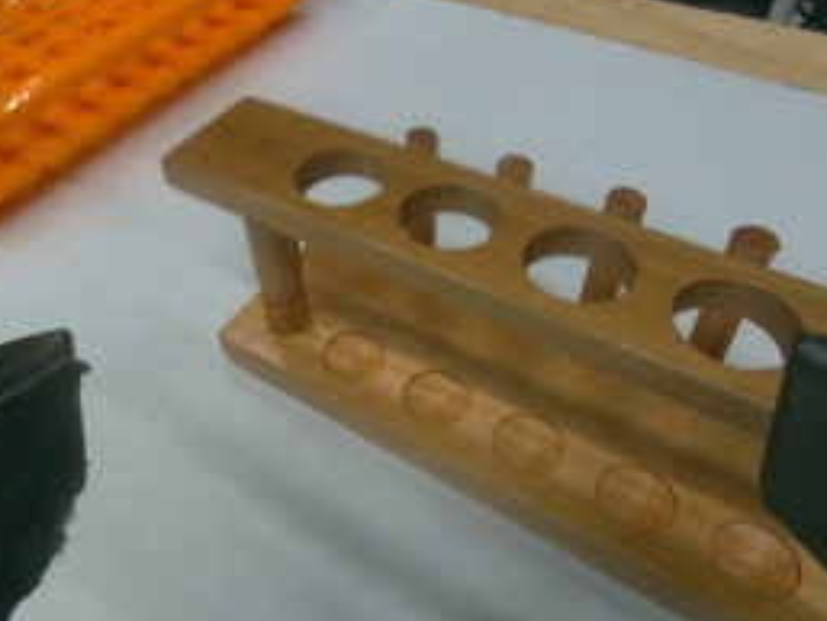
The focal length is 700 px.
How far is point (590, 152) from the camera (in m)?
0.301
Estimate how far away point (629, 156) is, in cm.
29.8
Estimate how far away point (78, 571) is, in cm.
19.8
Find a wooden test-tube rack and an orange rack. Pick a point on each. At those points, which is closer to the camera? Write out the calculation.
Wooden test-tube rack: pixel (571, 403), depth: about 20.2 cm
Orange rack: pixel (49, 49), depth: about 31.1 cm
Comparison: 20.2 < 31.1
Answer: wooden test-tube rack
